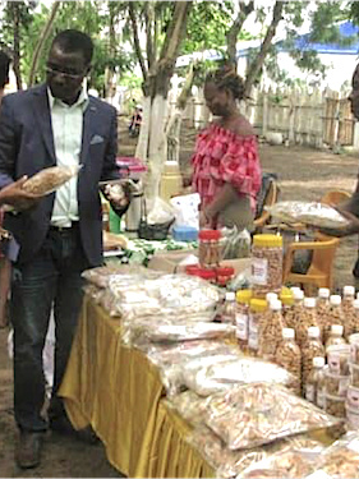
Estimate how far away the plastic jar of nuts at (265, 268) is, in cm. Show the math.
Endpoints: (264, 233), (264, 294)
Physical size ~ 23.1 cm
Size in the image = 294 - 233 = 61 px
Focal length ~ 760 px
Distance from the camera = focal length * physical size / size in the image = 760 * 23.1 / 61 = 287.8 cm
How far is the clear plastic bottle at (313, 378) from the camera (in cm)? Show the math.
Endpoints: (318, 356), (313, 403)
Physical size ~ 13.8 cm
Size in the image = sqrt((318 - 313)**2 + (403 - 356)**2) = 47 px
Distance from the camera = focal length * physical size / size in the image = 760 * 13.8 / 47 = 223.1 cm
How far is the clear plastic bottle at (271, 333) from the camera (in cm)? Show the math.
Endpoints: (279, 300), (262, 358)
Physical size ~ 19.6 cm
Size in the image = sqrt((279 - 262)**2 + (358 - 300)**2) = 60 px
Distance from the camera = focal length * physical size / size in the image = 760 * 19.6 / 60 = 248.3 cm
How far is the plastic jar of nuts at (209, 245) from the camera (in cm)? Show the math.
Endpoints: (209, 228), (209, 267)
Physical size ~ 18.5 cm
Size in the image = 267 - 228 = 39 px
Distance from the camera = focal length * physical size / size in the image = 760 * 18.5 / 39 = 360.5 cm
